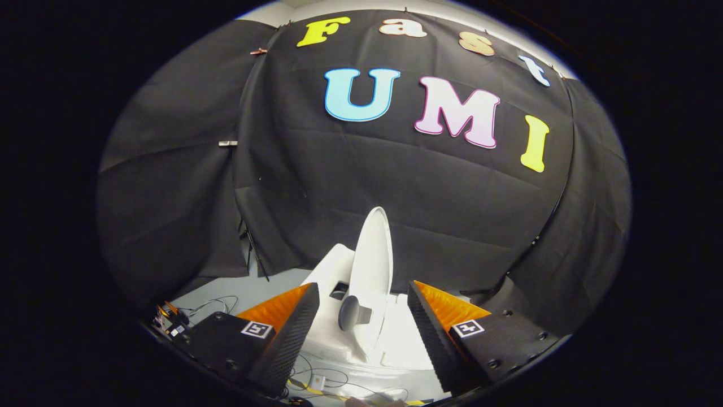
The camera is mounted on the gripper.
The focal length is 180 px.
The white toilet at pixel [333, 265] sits forty-eight centimetres from the camera.
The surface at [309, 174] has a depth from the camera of eighty-one centimetres.
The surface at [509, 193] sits sixty-four centimetres from the camera.
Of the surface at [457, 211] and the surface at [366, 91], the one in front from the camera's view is the surface at [366, 91].
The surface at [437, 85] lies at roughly fifty-four centimetres from the camera.
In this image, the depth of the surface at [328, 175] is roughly seventy-nine centimetres.
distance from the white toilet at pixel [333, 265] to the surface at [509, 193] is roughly seventy-nine centimetres
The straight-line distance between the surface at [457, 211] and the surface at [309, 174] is sixty-nine centimetres.
